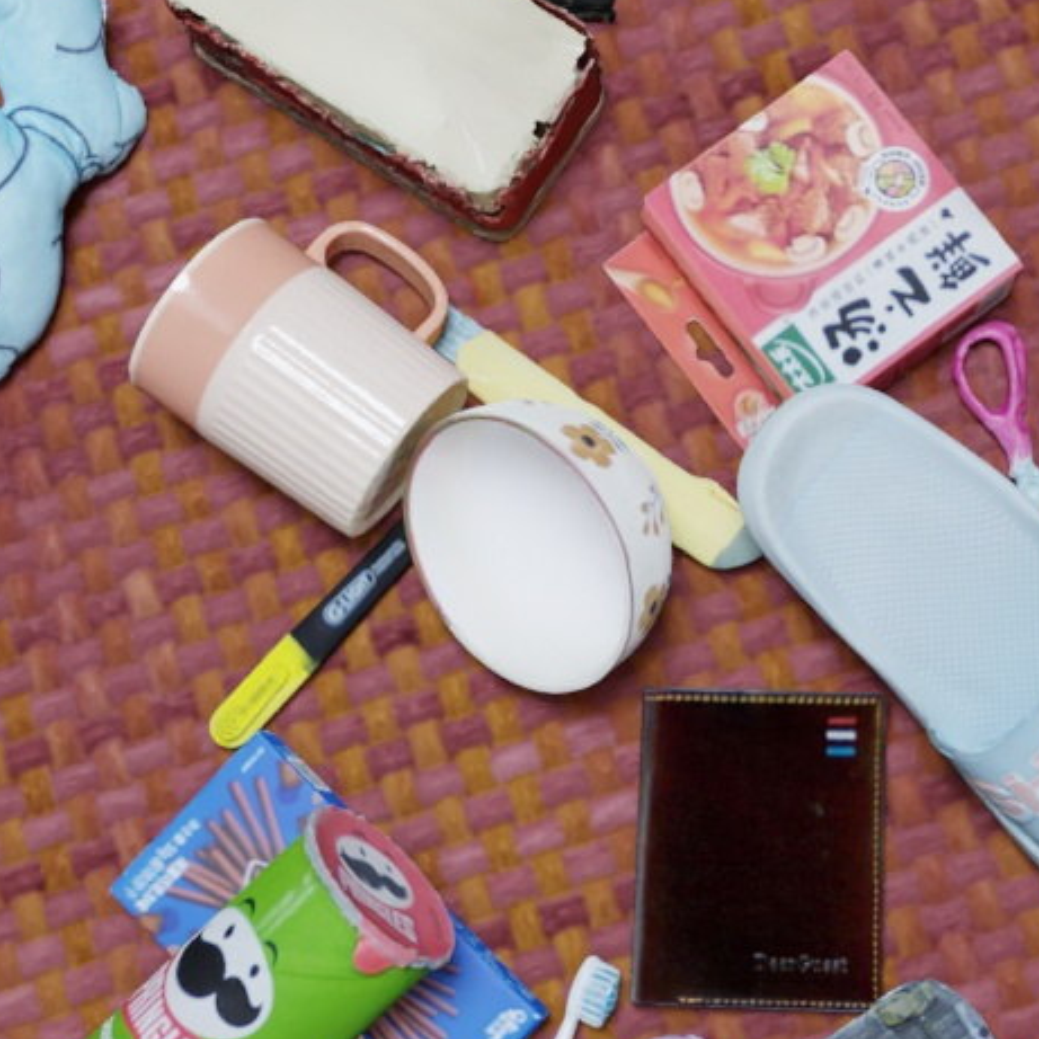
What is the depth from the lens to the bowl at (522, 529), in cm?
79.0
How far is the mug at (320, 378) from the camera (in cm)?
81.6
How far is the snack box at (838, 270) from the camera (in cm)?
81.8
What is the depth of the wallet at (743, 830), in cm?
79.7
